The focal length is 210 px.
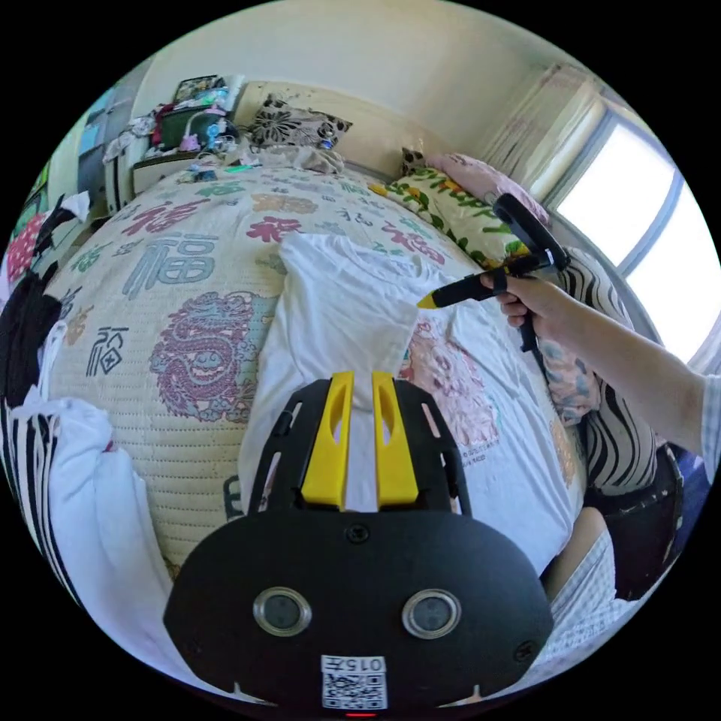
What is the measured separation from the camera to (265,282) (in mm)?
274

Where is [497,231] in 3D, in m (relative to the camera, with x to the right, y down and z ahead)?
(0.630, -0.648, 0.755)

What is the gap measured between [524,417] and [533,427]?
3.6 centimetres

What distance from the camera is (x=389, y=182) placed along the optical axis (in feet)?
4.349

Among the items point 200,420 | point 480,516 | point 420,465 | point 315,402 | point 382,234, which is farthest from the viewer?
point 382,234

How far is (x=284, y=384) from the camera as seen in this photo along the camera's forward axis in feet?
0.685

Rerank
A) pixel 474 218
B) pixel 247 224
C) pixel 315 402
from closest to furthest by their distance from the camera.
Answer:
1. pixel 315 402
2. pixel 247 224
3. pixel 474 218

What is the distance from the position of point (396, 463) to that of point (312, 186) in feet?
3.175

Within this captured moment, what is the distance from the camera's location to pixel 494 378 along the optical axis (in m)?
0.363

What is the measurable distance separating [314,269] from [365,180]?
4.097 feet

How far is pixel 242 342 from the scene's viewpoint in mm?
214

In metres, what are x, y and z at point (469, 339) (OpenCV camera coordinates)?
(0.206, -0.056, 0.381)

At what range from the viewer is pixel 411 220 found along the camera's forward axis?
0.787 m

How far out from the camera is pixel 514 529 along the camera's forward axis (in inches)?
8.47

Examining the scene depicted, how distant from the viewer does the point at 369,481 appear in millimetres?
191

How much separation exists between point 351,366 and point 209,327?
6.98 inches

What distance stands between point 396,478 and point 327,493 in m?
0.024

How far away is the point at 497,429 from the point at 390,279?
0.329 m

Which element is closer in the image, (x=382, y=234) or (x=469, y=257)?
(x=382, y=234)

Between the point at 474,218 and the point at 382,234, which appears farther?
the point at 474,218

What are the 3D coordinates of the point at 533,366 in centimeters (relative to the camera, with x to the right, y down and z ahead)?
(50.8, -0.4, 51.3)

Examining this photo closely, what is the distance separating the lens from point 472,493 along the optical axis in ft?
0.732

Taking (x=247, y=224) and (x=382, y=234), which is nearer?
(x=247, y=224)
